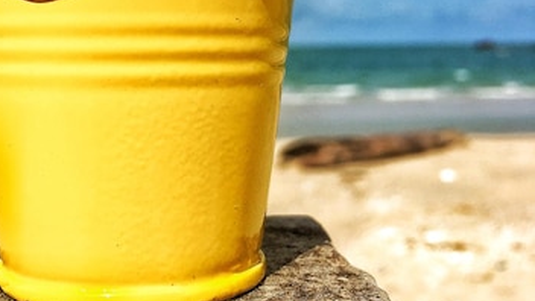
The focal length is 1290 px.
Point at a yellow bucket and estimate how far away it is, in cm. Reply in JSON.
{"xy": [125, 76], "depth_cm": 27.4}
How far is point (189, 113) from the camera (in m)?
0.279
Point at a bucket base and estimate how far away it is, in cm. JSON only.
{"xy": [125, 291], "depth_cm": 27.8}
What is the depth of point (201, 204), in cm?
28.1
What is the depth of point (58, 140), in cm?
27.6
